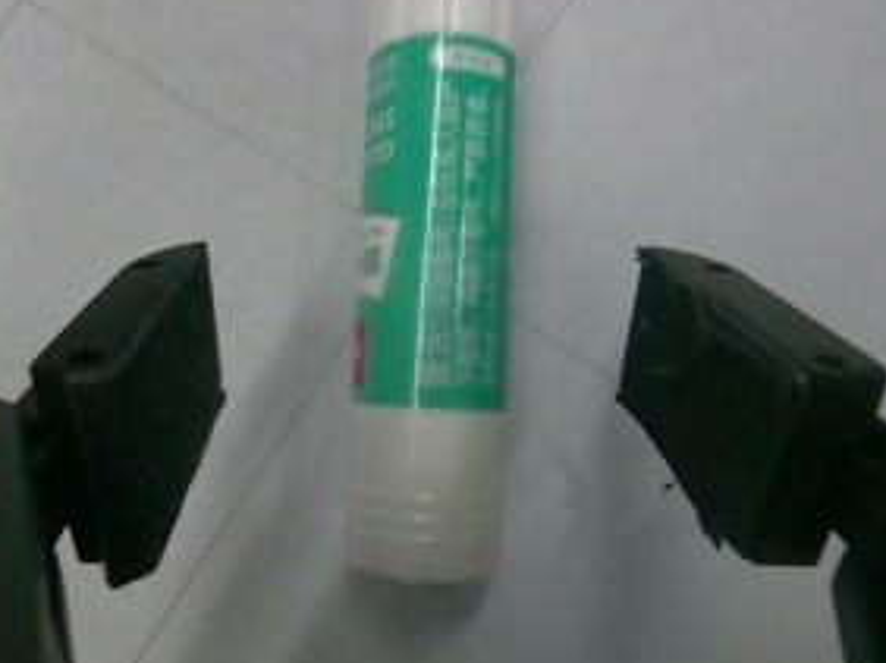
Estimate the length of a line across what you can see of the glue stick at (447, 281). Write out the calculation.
True size: about 2.3 cm
Opposite edges: (360, 278), (507, 284)
Size in the image = sqrt((507 - 360)^2 + (284 - 278)^2) = 147 px
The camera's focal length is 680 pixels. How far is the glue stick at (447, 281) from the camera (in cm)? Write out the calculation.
Depth = focal length * true size / size in the image = 680 * 2.3 / 147 = 10.6 cm
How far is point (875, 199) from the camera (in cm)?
12.1
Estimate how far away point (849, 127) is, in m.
0.12
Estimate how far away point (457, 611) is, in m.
0.12
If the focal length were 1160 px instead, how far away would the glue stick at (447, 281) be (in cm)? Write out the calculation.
Depth = focal length * true size / size in the image = 1160 * 2.3 / 147 = 18.1 cm
